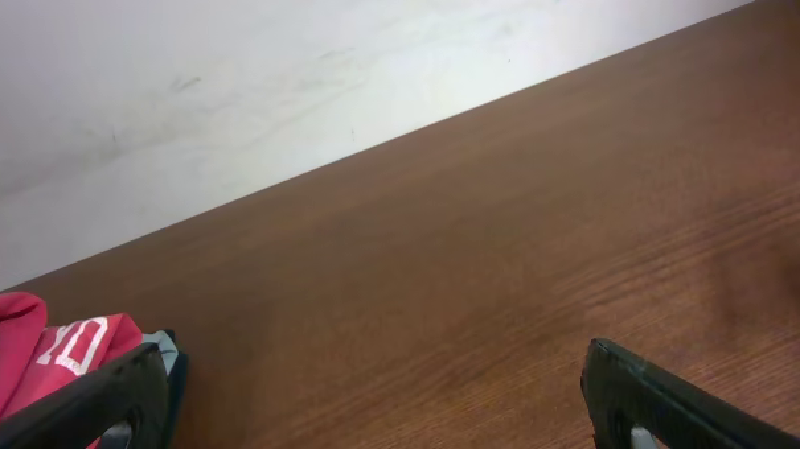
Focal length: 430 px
- Is the target, the fabric @ x=20, y=358, left or right of where the fingers are?
= left
- From the tips of the fingers, how far forward along the approach axis is the fabric @ x=20, y=358, in cm?
= 9.8
